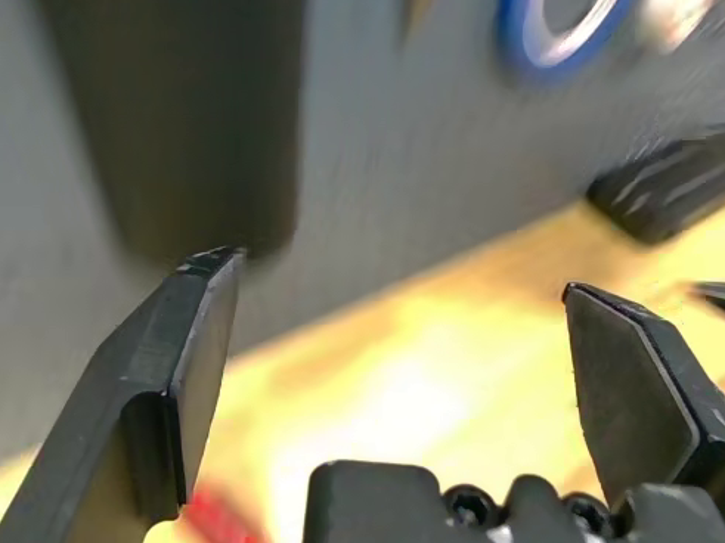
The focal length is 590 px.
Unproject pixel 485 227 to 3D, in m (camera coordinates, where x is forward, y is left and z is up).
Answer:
(0.439, -0.093, 0.033)

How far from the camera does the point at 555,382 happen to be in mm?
394

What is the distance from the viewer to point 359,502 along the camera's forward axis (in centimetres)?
6.1

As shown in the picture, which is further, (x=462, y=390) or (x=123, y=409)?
(x=462, y=390)

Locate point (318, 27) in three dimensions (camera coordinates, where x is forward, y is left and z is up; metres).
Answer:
(0.262, 0.020, 0.111)

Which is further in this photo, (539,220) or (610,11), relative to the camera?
(539,220)

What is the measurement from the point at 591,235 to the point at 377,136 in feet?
0.858

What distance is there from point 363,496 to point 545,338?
15.12 inches

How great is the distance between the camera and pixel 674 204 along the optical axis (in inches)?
19.12

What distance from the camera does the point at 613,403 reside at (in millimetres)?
102

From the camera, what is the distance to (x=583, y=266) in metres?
0.470

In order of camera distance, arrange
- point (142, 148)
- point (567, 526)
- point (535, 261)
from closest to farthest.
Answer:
point (567, 526) → point (142, 148) → point (535, 261)

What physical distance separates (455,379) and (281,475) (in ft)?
0.428

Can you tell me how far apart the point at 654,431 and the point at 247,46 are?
0.380 feet

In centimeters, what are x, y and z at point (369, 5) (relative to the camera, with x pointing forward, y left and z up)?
(27.1, -0.4, 12.5)

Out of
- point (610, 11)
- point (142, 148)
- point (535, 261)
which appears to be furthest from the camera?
point (535, 261)

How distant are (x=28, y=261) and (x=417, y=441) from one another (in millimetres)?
239

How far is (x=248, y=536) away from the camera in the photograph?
1.091 feet

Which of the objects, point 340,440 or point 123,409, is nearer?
point 123,409

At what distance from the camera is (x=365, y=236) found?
0.364 m

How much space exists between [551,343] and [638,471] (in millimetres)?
339

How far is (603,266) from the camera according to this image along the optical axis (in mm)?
469

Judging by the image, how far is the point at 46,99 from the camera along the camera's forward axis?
0.215 metres
